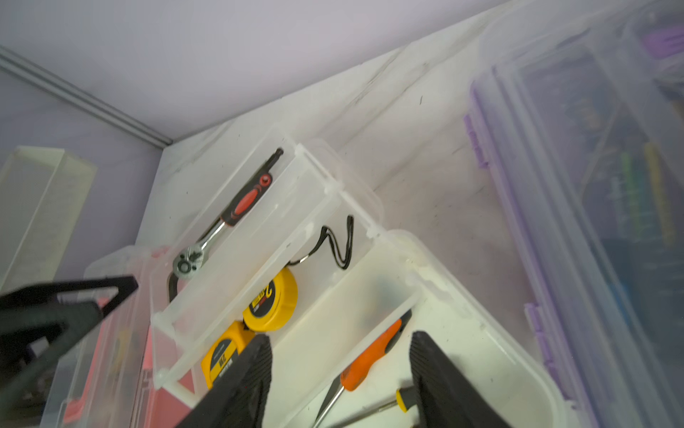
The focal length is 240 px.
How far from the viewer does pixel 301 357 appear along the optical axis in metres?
0.30

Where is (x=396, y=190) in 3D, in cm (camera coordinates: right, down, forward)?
(7.5, -2.4, 30.7)

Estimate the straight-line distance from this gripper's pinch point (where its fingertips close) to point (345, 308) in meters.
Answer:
0.21

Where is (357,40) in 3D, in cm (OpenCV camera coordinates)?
(3.1, -25.8, 38.8)

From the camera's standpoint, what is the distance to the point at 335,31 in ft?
1.25

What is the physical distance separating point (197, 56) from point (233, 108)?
12.1cm

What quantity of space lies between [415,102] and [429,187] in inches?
4.78

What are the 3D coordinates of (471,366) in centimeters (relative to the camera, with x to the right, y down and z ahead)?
(12.2, 13.2, 21.9)

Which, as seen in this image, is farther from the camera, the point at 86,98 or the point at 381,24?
the point at 86,98

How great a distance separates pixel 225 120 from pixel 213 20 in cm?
23.9

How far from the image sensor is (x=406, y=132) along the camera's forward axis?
0.33 metres

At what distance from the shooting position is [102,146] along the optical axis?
0.59 meters

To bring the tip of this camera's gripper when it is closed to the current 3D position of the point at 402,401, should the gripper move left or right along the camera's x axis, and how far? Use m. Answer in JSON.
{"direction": "right", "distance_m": 0.061}

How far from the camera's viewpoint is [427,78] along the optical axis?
336 mm

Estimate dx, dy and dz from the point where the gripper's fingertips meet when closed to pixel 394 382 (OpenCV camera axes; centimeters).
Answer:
(5.7, 11.3, 15.0)

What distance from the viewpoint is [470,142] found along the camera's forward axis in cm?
28.0

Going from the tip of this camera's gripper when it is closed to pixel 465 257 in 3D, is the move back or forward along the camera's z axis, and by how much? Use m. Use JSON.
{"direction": "forward", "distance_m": 0.152}

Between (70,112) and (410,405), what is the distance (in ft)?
2.77

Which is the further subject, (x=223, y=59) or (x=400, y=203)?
(x=223, y=59)

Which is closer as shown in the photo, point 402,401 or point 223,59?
point 402,401

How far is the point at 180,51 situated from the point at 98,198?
16.06 inches

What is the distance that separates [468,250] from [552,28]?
0.856 feet

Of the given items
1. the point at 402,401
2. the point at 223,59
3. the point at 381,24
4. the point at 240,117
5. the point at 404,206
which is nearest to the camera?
the point at 402,401

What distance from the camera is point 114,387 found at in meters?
0.29

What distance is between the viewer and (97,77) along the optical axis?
509 mm

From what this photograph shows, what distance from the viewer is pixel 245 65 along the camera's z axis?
1.481ft

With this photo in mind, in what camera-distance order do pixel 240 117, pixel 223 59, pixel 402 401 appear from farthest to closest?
pixel 240 117 > pixel 223 59 > pixel 402 401
